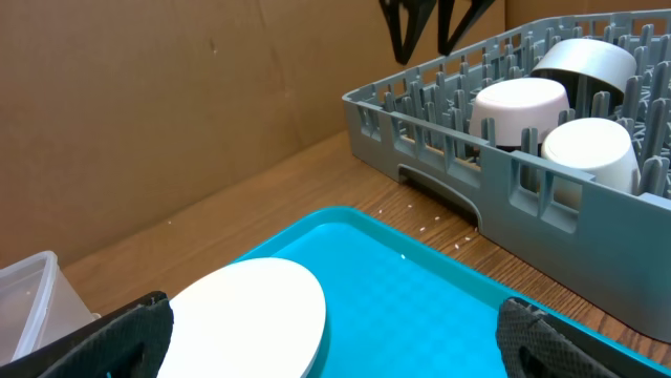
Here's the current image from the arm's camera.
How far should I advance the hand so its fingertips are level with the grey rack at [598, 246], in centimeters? Roughly 13.0 cm
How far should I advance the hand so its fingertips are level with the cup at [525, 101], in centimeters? Roughly 30.1 cm
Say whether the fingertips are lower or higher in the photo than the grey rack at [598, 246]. Lower
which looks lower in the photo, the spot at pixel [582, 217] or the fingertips The fingertips
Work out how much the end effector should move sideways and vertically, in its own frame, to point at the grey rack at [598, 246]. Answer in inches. 7.4 in to the right and 2.8 in down
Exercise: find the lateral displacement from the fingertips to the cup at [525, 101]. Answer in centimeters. 20.5 cm to the right
